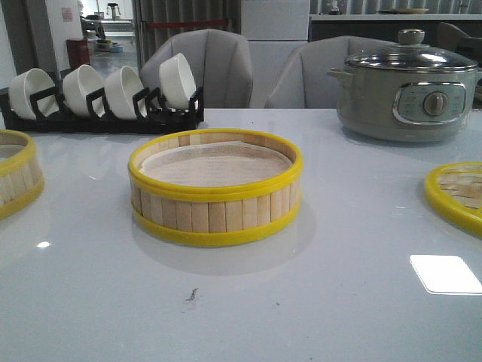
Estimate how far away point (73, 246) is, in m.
0.409
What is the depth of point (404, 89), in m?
0.636
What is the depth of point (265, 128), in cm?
82.7
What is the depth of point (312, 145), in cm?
71.1
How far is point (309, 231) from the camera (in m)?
0.433
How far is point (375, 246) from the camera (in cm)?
40.6
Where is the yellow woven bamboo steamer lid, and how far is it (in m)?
(455, 189), 0.471 m
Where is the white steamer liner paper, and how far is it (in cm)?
(213, 164), 54.6 cm
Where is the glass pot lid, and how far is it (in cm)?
(411, 51), 69.8 cm
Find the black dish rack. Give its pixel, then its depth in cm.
(150, 119), 75.4 cm
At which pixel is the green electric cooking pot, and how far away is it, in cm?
(430, 104), 62.4 cm
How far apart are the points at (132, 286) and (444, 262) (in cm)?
31.3
